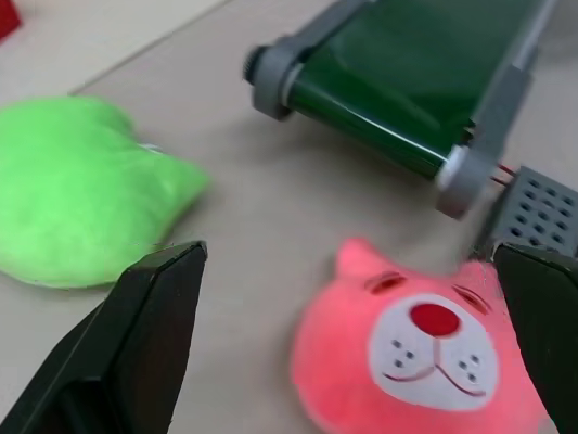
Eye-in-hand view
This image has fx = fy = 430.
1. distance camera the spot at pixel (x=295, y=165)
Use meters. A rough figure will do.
Looks like 0.25 m.
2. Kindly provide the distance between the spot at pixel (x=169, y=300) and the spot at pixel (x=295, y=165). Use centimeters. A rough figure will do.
Around 17 cm, point to point.
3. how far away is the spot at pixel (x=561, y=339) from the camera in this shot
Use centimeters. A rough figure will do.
It's 7 cm away.
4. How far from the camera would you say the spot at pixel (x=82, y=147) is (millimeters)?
The depth is 176 mm.
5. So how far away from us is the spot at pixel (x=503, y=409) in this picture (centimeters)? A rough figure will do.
The camera is 13 cm from the spot at pixel (x=503, y=409).
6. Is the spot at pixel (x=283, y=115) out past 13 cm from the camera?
yes
